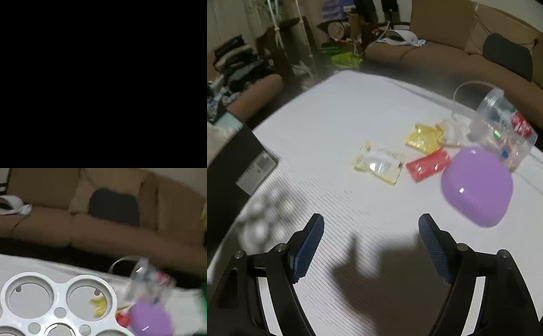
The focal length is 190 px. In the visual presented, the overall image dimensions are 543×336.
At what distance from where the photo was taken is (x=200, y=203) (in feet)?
5.484

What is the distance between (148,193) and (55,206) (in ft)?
2.537

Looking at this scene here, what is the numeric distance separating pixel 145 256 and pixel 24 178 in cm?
109.6

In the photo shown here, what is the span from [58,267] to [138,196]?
46.51 inches

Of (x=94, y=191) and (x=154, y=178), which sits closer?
(x=94, y=191)

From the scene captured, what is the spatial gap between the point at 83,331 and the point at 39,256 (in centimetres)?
98.4

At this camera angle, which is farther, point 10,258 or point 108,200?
point 108,200

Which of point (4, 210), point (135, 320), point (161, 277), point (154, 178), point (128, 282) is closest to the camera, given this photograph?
point (135, 320)

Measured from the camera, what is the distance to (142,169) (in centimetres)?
164.3

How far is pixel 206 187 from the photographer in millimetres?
1880

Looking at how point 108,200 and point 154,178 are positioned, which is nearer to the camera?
point 108,200

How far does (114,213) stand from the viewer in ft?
4.600

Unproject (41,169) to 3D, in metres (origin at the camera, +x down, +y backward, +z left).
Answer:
(-0.691, -1.428, 0.453)

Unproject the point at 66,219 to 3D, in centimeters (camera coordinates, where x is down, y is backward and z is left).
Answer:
(-21.0, -122.3, 22.7)

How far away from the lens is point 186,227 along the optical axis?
1.628 meters

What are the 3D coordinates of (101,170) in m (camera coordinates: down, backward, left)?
(-0.633, -1.431, -0.017)

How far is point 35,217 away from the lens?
1096mm

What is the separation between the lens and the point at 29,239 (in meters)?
0.993

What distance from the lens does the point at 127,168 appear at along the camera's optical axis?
150.3 centimetres

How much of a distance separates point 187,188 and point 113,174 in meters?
0.725

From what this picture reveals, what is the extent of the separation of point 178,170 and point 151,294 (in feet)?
5.662

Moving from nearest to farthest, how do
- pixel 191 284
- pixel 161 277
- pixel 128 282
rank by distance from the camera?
pixel 161 277, pixel 128 282, pixel 191 284

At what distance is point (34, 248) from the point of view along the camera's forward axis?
40.57 inches
